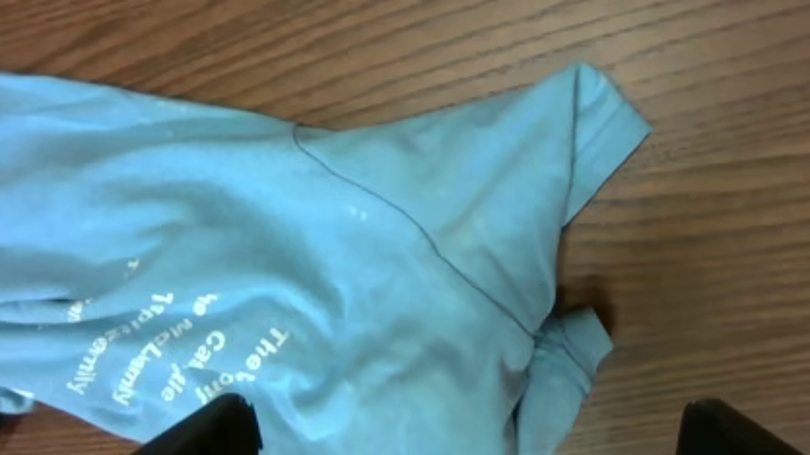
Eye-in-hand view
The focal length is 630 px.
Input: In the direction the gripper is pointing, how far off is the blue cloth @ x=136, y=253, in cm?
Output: 17.3 centimeters
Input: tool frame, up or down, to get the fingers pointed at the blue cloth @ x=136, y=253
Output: down
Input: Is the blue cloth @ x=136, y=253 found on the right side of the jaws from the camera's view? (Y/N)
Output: N
